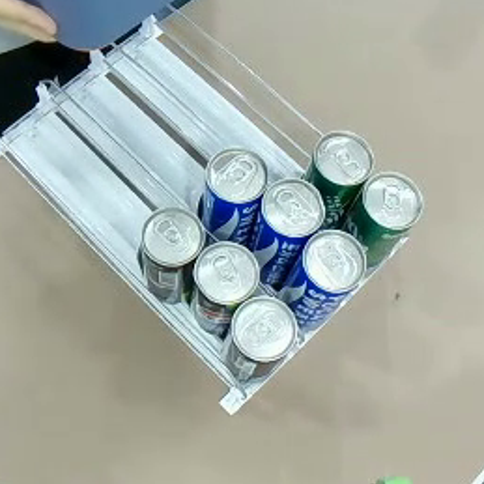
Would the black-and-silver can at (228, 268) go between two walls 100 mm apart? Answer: yep
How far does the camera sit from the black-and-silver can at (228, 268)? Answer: around 529 mm
